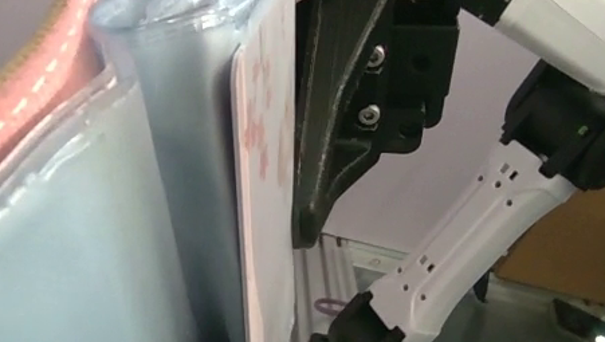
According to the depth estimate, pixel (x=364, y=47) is 159 millimeters from the camera.
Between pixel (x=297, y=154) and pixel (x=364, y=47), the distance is 38 millimeters.
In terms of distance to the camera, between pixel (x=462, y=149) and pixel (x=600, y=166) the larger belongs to pixel (x=462, y=149).
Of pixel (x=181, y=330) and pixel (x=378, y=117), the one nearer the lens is pixel (x=181, y=330).
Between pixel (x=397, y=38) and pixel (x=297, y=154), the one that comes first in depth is pixel (x=297, y=154).
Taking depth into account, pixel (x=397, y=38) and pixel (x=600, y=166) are 320 millimeters apart.
